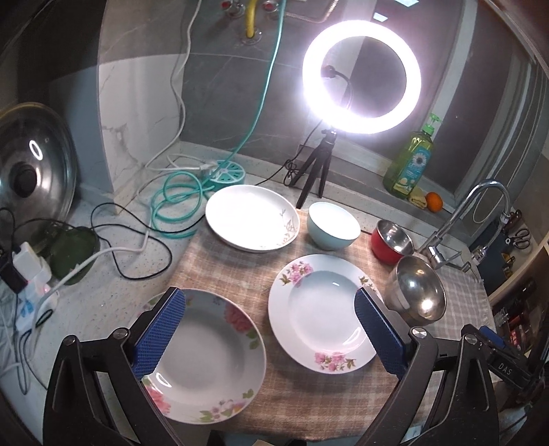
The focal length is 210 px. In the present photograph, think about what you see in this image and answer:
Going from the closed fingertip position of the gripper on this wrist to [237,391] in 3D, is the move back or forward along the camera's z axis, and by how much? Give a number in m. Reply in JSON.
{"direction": "forward", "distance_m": 0.062}

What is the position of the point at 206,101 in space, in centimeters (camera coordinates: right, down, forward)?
(-17.3, -34.2, 47.8)

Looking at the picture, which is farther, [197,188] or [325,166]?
[325,166]

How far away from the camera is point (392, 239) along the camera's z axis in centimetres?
44.7

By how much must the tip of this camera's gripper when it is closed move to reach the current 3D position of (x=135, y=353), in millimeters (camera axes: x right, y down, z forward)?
(-52, 14, -72)

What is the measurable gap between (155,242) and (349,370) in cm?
39.2

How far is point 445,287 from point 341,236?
387 millimetres

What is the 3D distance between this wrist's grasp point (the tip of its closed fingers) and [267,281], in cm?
20.3

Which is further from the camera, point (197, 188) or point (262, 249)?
point (197, 188)

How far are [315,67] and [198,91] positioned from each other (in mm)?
325

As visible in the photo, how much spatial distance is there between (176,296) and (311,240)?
344 millimetres

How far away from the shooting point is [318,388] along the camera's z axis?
0.23 m

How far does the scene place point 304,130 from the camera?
0.50 m

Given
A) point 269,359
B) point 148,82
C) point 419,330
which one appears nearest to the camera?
point 419,330

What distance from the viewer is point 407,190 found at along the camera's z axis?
53.3 centimetres

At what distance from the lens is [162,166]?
0.51m

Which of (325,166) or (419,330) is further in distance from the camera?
(325,166)

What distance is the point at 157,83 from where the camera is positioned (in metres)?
0.35

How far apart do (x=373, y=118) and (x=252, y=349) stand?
48.1cm

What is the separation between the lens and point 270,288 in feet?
0.97

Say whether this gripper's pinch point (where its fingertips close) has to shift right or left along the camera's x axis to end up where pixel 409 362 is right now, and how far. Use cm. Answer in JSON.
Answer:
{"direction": "right", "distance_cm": 5.3}

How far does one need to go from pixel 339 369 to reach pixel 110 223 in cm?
49.5

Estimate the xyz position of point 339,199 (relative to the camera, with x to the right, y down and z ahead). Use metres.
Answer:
(0.203, -0.084, 0.594)

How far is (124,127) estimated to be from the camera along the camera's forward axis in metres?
0.32

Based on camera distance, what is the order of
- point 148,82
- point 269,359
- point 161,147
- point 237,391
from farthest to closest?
point 161,147, point 148,82, point 269,359, point 237,391

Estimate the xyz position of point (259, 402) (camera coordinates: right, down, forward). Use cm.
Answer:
(-1.4, 22.2, 20.0)

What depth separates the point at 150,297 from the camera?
0.947 feet
